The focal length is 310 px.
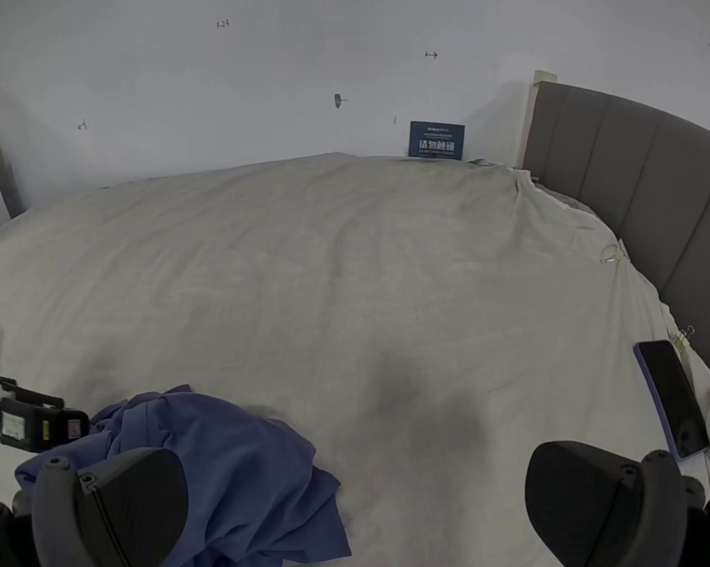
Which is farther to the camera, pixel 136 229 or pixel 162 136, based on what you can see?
pixel 162 136

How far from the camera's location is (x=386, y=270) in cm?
40.6

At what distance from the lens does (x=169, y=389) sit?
264 mm

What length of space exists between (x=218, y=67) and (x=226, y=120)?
6.85 inches

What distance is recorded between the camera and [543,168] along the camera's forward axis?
2.277ft

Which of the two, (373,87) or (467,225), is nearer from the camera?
(467,225)

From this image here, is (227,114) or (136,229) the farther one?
(227,114)

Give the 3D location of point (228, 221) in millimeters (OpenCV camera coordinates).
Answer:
(-236, -117, 539)

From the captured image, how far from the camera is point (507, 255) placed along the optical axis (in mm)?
426

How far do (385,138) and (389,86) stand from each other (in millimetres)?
164

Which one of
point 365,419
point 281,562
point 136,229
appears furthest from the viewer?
point 136,229

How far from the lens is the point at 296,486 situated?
0.578 ft

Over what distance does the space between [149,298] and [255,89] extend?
72.8cm

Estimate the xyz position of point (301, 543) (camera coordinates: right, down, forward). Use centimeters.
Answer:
(-3.7, 17.4, 15.6)

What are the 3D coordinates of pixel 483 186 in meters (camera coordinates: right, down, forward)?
(0.293, -0.225, 0.647)

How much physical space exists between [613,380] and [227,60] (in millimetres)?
1121

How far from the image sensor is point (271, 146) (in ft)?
2.926

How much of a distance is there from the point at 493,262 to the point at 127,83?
3.925ft

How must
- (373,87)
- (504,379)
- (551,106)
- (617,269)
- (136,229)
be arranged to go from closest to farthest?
(504,379) < (617,269) < (136,229) < (551,106) < (373,87)

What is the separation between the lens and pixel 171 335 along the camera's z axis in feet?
1.046

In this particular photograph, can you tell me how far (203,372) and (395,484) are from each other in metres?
0.212

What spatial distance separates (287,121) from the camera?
84.6 centimetres

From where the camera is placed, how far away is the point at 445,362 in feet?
0.954
